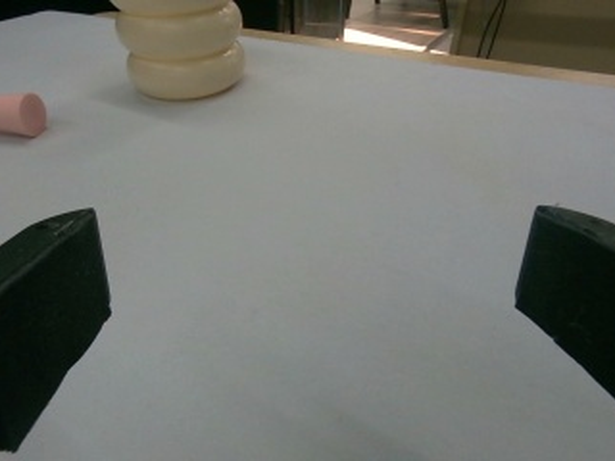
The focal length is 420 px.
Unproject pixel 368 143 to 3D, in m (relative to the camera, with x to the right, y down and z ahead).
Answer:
(0.040, -0.058, 0.282)

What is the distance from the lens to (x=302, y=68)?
399 millimetres

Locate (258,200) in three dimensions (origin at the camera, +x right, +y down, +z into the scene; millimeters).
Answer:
(-28, -17, 232)

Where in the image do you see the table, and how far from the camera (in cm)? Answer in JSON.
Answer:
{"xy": [375, 193], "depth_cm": 23.7}

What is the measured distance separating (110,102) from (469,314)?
0.322m

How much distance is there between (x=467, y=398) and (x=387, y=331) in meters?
0.036

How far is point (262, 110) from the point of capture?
32.5cm

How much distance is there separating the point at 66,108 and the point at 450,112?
308mm

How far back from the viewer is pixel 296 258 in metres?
0.196

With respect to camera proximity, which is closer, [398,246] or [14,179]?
[398,246]

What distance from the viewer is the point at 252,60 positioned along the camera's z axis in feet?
1.392

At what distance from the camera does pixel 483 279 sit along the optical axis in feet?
0.607

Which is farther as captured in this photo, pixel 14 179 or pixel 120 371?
pixel 14 179

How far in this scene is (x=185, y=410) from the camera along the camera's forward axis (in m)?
0.139

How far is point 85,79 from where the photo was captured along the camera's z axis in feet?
1.270

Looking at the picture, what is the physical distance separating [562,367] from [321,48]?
392 mm

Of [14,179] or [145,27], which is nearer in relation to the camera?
[14,179]

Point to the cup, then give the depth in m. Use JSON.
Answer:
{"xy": [181, 47], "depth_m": 0.315}

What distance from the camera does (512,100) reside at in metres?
0.331
